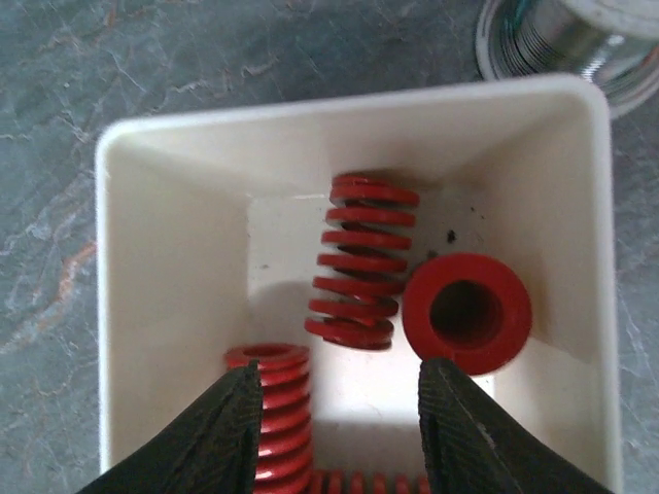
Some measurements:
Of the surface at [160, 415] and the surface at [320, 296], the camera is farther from the surface at [320, 296].
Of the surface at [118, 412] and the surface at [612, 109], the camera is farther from the surface at [612, 109].
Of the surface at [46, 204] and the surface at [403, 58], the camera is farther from the surface at [46, 204].
